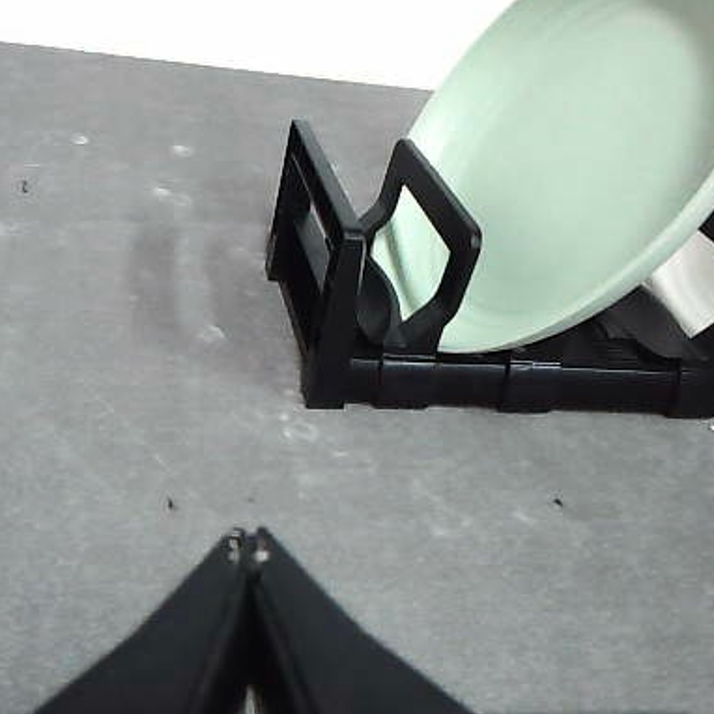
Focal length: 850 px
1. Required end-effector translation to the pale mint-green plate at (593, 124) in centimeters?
Shift 14.7cm to the right, 4.9cm up and 26.3cm forward.
